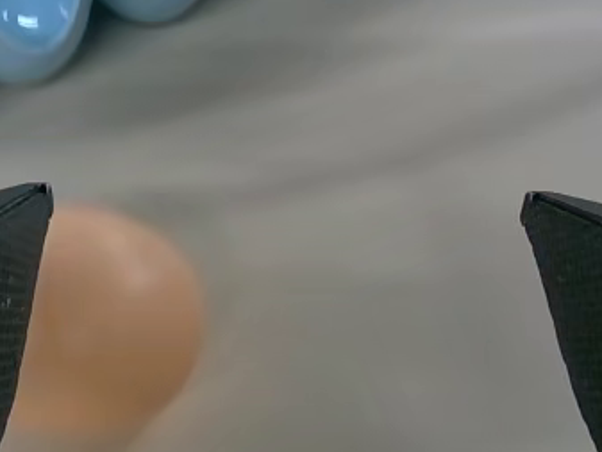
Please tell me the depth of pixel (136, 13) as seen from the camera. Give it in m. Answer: approximately 0.211 meters
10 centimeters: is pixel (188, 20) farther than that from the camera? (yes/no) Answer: yes
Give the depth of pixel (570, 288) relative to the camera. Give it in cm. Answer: approximately 9.7 centimeters
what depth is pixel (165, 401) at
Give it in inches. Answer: approximately 5.2 inches
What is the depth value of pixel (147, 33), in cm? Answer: approximately 23.6 centimeters
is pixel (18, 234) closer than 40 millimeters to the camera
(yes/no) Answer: no
